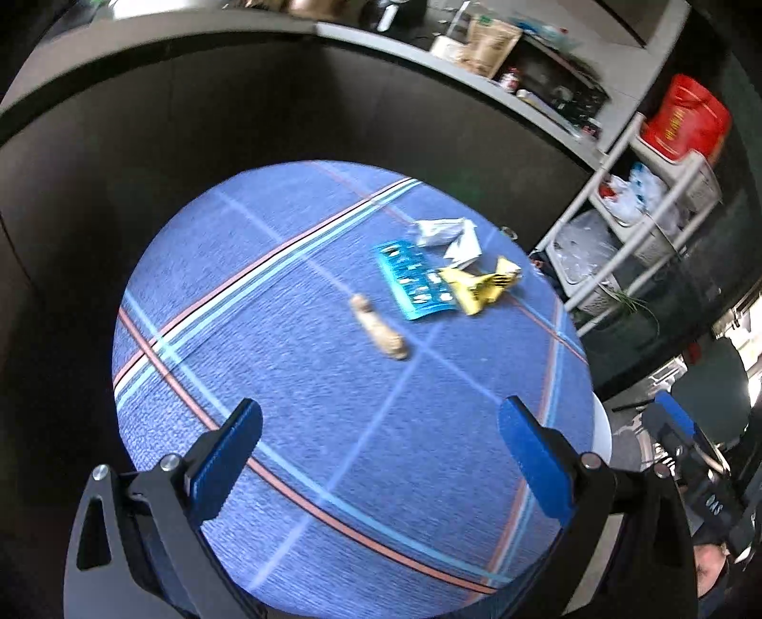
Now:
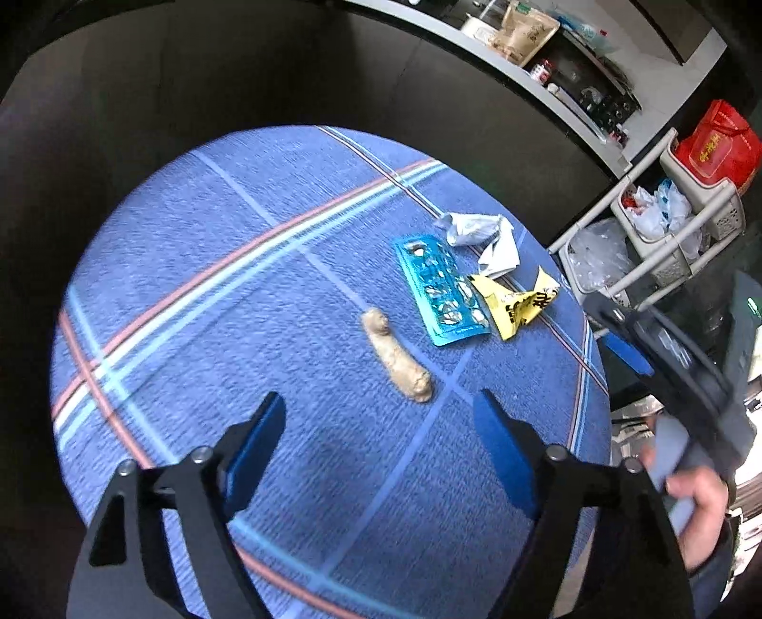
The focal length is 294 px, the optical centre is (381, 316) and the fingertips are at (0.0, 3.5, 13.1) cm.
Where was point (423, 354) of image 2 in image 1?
[401, 326]
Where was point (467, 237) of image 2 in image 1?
[435, 238]
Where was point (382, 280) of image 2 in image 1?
[366, 275]
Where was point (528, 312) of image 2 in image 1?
[491, 291]
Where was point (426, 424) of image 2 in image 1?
[405, 375]
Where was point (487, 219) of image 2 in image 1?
[450, 222]
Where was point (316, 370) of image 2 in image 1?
[319, 338]
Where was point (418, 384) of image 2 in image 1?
[391, 343]
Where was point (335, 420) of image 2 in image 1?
[334, 371]
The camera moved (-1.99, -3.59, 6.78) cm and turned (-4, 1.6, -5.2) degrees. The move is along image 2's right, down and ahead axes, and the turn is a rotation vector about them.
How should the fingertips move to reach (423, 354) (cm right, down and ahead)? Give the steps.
Same point in image 1: (401, 326)
Lens distortion: small
With the camera's turn undone = (401, 326) rotated by (4, -1.6, 5.2) degrees = (393, 307)
Shift in y = 307 − 354 = -47 px
Pixels from centre = 307 − 316 = -9 px
Depth = (focal length × move down − pixels from centre × move ahead) ÷ shift = (294 × (-3.59) − (-9) × 6.78) ÷ (-47) = (-1055.46 − (-61.02)) ÷ (-47) = -994.44 ÷ (-47) = 21.2 cm
Right of the camera = (x − centre x) × depth ÷ focal length = (423 − 381) × 21.2 ÷ 294 = 3.0 cm
Down from the camera = (y − centre y) × depth ÷ focal length = (354 − 316) × 21.2 ÷ 294 = 2.7 cm
Offset = (right, down, depth) − fingertips = (3.0, 2.7, 21.2) − (0.0, 3.5, 13.1) = (3.0, -0.8, 8.1) cm
Would closing now pinch that exact spot? no
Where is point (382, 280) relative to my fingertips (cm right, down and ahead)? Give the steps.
Same point in image 1: (366, 275)
Lens distortion: small
With the camera's turn undone = (366, 275) rotated by (4, -1.6, 5.2) degrees = (362, 252)
Shift in y = 252 − 280 = -28 px
Pixels from centre = 252 − 316 = -64 px
Depth = (focal length × move down − pixels from centre × move ahead) ÷ shift = (294 × (-3.59) − (-64) × 6.78) ÷ (-28) = (-1055.46 − (-433.92)) ÷ (-28) = -621.54 ÷ (-28) = 22.2 cm
Right of the camera = (x − centre x) × depth ÷ focal length = (382 − 381) × 22.2 ÷ 294 = 0.1 cm
Down from the camera = (y − centre y) × depth ÷ focal length = (280 − 316) × 22.2 ÷ 294 = -2.7 cm
Offset = (right, down, depth) − fingertips = (0.1, -2.7, 22.2) − (0.0, 3.5, 13.1) = (0.1, -6.2, 9.1) cm
Would closing now pinch that exact spot? no
